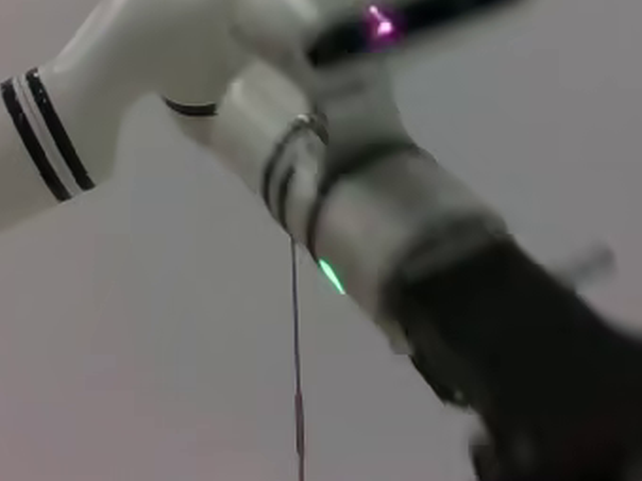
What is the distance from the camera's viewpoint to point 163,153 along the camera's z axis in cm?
82.7

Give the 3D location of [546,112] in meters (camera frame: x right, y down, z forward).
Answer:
(0.170, -0.097, 0.859)

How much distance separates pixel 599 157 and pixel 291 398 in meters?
0.295

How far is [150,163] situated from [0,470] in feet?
0.795

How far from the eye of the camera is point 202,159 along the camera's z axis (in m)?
0.831

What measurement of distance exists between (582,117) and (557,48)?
5.6 cm

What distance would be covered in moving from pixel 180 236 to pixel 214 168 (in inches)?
2.18

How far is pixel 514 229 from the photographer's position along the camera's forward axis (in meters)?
0.859

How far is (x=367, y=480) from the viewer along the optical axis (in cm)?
85.5

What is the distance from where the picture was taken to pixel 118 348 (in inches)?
32.68

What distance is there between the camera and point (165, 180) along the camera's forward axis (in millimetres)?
829

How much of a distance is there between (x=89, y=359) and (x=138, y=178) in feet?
0.443

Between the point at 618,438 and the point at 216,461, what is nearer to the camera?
the point at 618,438

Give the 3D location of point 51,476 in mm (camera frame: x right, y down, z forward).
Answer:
(-192, 168, 827)

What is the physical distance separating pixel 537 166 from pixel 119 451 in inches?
14.67

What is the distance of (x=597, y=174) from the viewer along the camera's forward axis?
2.839ft

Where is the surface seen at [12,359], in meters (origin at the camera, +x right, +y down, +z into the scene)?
(-0.219, 0.084, 0.821)

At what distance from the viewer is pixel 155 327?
833 mm

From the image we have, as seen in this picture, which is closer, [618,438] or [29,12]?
[618,438]

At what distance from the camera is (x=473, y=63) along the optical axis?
851 mm
